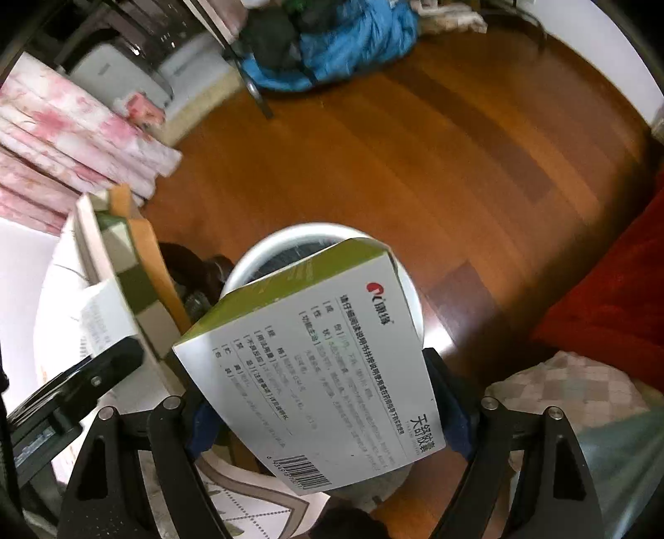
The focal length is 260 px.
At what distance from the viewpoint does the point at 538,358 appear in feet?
1.284

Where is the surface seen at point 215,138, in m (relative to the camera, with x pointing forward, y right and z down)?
(0.770, -0.425, -0.531)

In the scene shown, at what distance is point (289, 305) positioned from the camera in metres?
0.065

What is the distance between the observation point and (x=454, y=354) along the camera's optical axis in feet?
1.494

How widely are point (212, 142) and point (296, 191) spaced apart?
0.478m

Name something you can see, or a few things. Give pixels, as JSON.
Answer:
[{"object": "red cloth", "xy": [614, 290]}]

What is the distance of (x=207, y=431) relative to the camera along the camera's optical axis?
7.2 centimetres

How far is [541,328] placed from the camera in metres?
0.317

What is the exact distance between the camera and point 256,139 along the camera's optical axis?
2.295 feet

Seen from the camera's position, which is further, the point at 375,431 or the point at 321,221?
the point at 321,221

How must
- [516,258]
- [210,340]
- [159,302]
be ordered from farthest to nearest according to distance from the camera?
[516,258] > [159,302] > [210,340]

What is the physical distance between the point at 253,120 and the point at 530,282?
3.075 feet

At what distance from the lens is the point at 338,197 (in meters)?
0.581

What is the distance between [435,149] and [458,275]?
12.44 inches

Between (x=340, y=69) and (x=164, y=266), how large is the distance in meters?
0.694

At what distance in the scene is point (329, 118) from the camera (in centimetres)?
63.2

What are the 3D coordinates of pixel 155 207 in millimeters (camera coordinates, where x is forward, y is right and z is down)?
(813, -691, -295)
